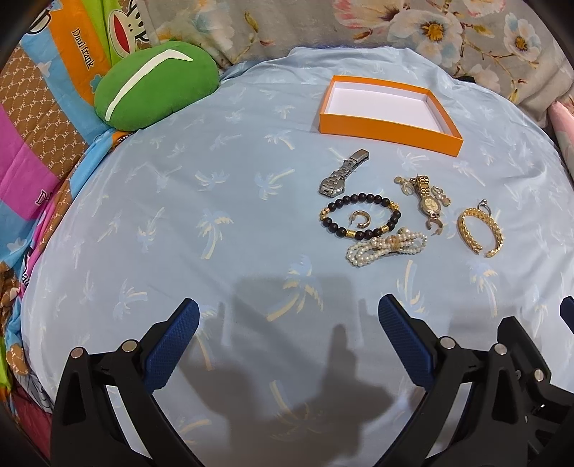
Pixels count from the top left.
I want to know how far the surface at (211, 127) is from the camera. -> Around 338 mm
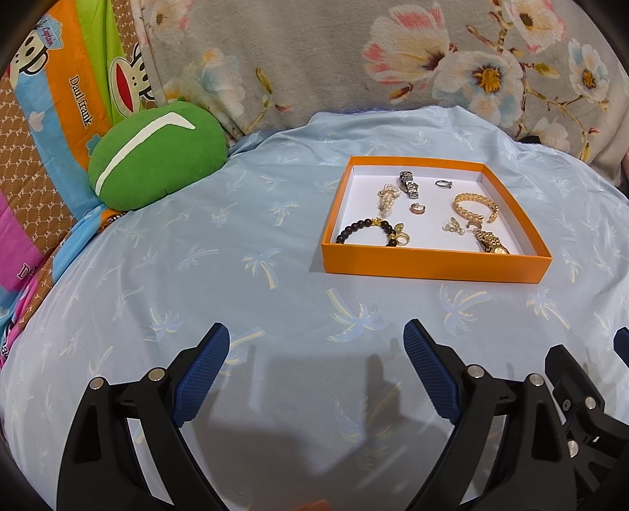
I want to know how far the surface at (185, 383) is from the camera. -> Around 62 mm
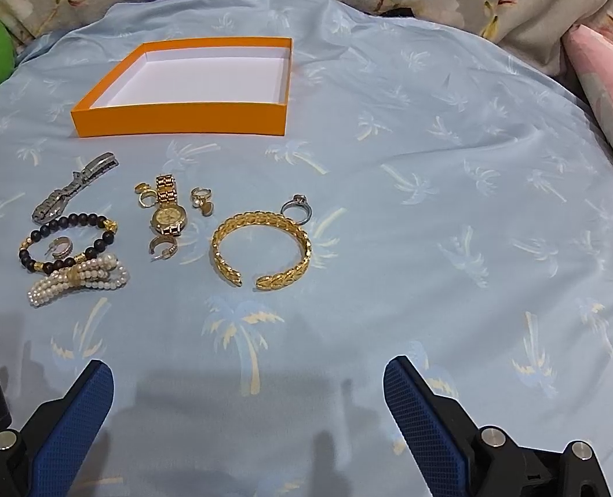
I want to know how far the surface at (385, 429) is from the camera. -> Around 151 mm
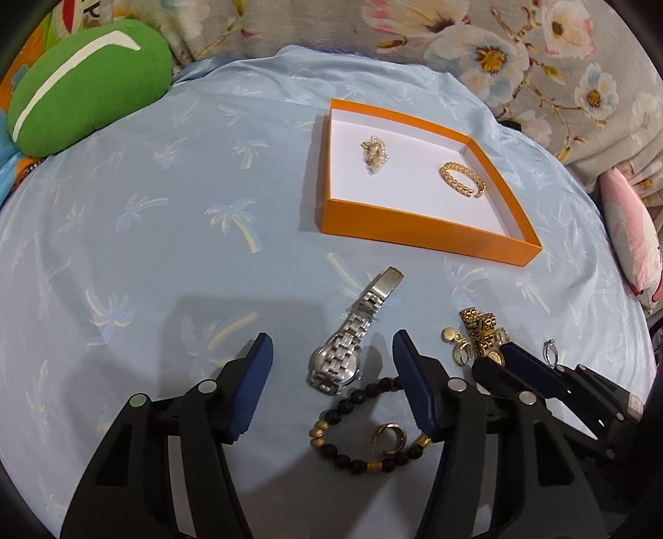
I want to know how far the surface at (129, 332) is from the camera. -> Around 108 mm
